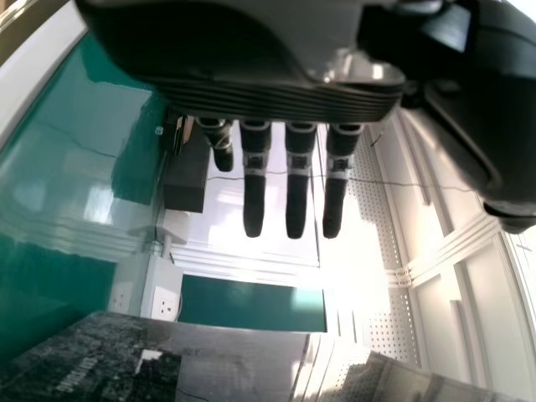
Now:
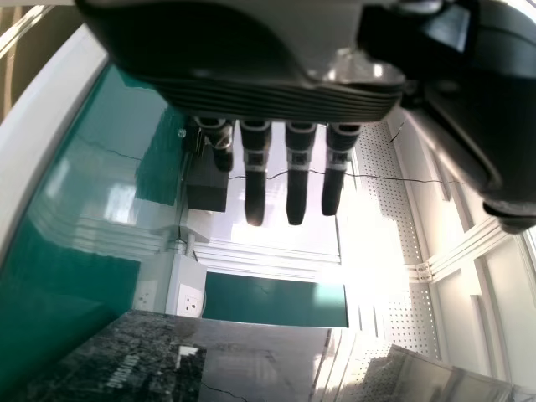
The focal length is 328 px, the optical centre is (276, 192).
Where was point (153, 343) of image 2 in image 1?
[115, 346]
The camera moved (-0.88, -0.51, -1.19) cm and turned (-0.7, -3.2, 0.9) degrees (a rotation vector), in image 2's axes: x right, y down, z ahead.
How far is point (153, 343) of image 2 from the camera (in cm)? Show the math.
Match in image 1: (115, 346)
Lens distortion: too large to triangulate
Depth ≈ 20.5 cm
